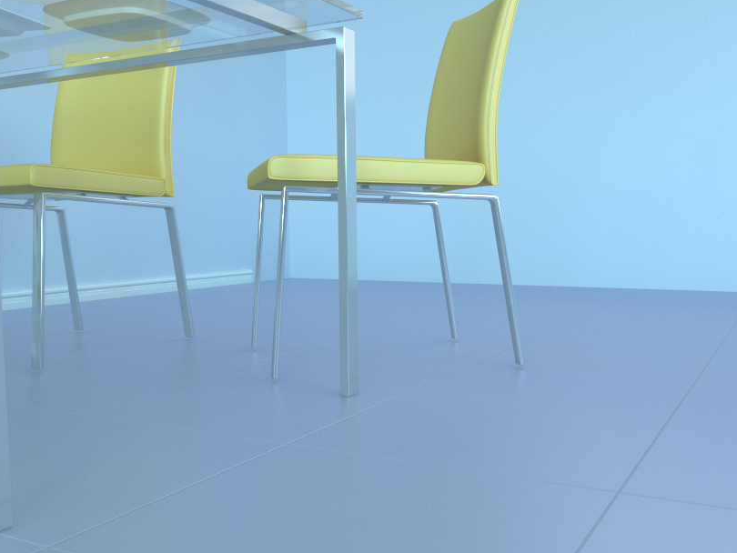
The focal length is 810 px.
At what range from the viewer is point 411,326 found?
2.07 meters

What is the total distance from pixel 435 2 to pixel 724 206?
1502 millimetres

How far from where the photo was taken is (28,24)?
4.12ft

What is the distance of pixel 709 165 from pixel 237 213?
78.2 inches

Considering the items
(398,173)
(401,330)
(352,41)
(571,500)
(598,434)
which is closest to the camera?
(571,500)

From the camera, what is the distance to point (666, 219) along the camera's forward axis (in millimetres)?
3123

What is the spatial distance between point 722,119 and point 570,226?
26.9 inches

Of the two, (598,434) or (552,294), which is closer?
(598,434)

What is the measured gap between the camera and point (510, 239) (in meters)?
3.46

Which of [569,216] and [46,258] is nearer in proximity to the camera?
[46,258]

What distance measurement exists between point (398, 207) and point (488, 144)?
2300mm

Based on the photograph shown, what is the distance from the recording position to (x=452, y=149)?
1.63 meters

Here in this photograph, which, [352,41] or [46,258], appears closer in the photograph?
[352,41]

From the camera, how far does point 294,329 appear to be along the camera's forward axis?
2.04 meters

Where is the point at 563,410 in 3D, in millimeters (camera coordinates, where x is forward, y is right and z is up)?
(1130, 274, -188)

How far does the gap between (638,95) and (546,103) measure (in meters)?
0.37

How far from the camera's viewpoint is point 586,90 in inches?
128

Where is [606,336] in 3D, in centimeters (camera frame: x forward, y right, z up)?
(187, 55, -14)

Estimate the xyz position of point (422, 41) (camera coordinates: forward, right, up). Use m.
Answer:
(3.62, 0.24, 1.04)

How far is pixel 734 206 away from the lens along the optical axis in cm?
300

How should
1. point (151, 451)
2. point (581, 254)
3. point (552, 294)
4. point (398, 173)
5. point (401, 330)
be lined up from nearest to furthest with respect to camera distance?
point (151, 451), point (398, 173), point (401, 330), point (552, 294), point (581, 254)

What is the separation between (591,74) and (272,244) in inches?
65.3

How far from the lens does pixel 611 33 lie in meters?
3.19
